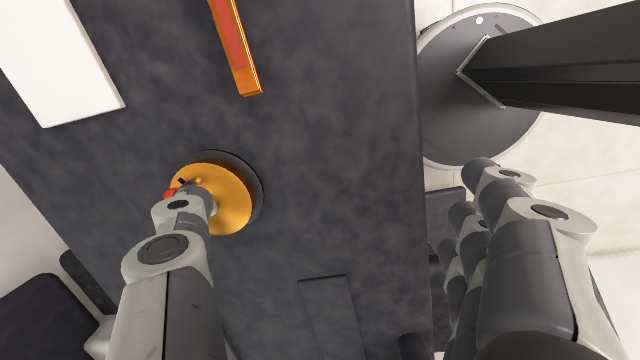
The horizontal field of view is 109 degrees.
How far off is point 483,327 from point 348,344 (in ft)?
2.526

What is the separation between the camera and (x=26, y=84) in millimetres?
417

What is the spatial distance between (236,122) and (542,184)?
1614 millimetres

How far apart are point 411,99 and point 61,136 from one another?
2.269 ft

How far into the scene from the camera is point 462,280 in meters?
0.130

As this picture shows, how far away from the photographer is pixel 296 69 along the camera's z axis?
39.7cm

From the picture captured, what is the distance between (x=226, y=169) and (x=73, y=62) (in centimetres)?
31.3

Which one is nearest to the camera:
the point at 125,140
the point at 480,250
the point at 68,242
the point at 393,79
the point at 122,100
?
the point at 480,250

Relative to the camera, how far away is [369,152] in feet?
1.474

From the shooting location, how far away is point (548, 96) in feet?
1.956

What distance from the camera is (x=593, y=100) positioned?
494 mm

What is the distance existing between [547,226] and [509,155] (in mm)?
1478

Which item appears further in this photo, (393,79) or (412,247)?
(412,247)

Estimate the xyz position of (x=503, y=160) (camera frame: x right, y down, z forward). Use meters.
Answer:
(0.973, -0.103, 1.221)

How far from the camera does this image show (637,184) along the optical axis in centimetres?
123.7

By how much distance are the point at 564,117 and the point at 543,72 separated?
919mm

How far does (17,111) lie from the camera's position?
45.2cm

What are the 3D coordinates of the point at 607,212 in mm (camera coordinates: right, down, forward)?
(1637, 185, 1312)

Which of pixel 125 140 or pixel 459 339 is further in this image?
pixel 125 140

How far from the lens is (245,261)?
1.896 ft

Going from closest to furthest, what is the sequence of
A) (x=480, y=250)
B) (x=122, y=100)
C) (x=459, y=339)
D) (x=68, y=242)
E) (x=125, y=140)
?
1. (x=459, y=339)
2. (x=480, y=250)
3. (x=122, y=100)
4. (x=125, y=140)
5. (x=68, y=242)

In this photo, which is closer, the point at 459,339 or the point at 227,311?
the point at 459,339

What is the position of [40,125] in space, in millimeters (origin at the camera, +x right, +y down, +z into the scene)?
(-559, -109, 461)
